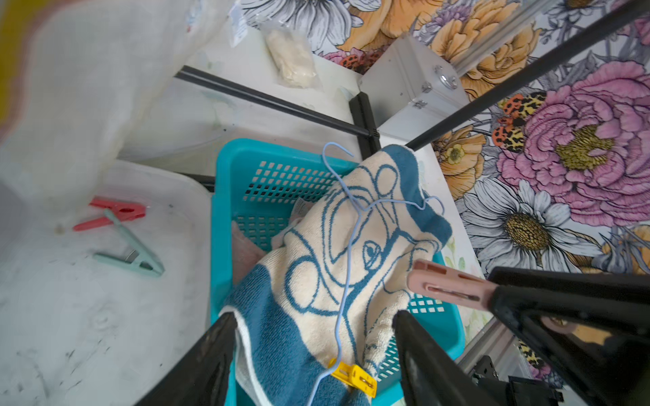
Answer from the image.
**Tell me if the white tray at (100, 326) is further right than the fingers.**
nope

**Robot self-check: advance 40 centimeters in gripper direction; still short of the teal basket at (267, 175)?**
nope

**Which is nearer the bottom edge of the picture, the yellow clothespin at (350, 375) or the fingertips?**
the yellow clothespin at (350, 375)

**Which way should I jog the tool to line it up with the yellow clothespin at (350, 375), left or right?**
right

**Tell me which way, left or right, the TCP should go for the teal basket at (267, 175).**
left

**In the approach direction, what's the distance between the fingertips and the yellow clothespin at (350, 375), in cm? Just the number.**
4.1

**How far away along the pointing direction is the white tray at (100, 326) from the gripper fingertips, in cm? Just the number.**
7.2

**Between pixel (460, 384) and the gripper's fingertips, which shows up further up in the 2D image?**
the gripper's fingertips

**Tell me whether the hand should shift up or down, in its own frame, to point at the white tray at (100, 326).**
down

